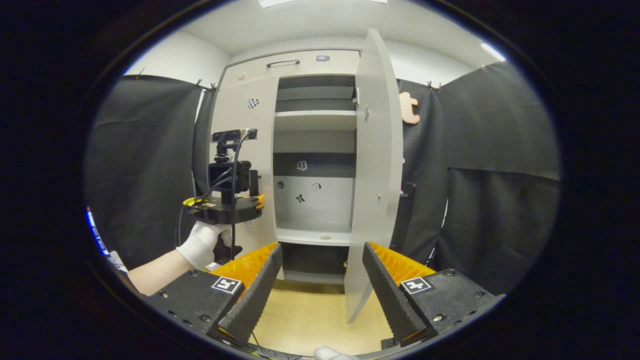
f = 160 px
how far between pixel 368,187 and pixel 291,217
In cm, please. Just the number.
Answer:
59.3
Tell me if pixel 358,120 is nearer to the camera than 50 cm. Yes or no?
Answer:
Yes
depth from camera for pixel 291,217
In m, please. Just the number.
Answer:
0.808
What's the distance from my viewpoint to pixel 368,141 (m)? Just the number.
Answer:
0.297
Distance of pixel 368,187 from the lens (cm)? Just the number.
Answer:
30.4
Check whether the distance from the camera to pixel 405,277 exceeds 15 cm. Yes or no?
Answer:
No
